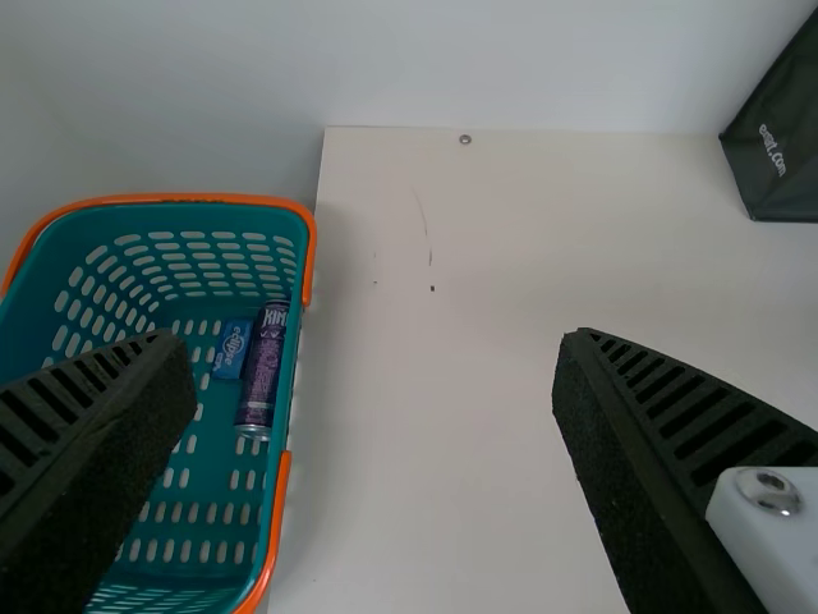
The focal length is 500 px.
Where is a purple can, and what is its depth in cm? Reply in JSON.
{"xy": [262, 365], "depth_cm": 56.0}
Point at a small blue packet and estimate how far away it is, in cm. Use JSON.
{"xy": [233, 348], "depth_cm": 60.2}
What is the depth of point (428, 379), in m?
0.459
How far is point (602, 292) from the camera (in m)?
0.502
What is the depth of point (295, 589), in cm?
38.1
